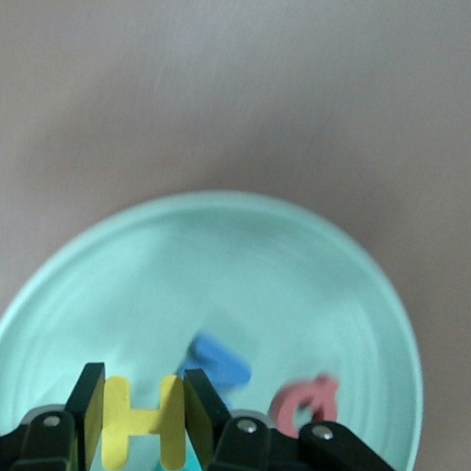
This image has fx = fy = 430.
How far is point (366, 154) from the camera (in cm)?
21.8
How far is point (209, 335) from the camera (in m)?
0.20
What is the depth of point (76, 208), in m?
0.19
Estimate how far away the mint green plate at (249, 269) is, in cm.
18.8
